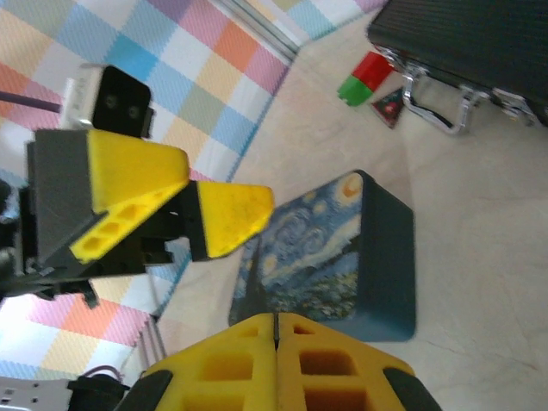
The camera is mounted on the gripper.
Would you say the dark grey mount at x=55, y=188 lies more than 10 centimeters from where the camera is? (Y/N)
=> Y
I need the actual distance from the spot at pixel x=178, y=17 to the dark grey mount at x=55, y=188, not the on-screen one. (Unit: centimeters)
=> 73.3 centimeters
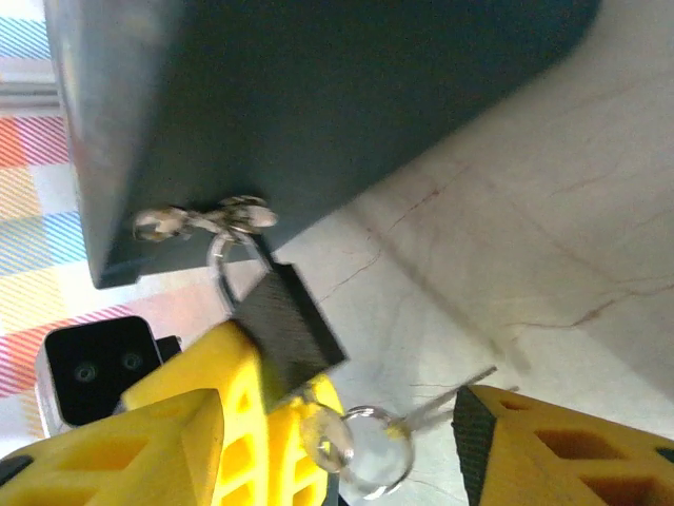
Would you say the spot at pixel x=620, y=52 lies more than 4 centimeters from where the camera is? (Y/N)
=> Y
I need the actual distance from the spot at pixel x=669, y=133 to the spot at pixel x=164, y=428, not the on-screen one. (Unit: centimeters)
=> 11.0 centimeters
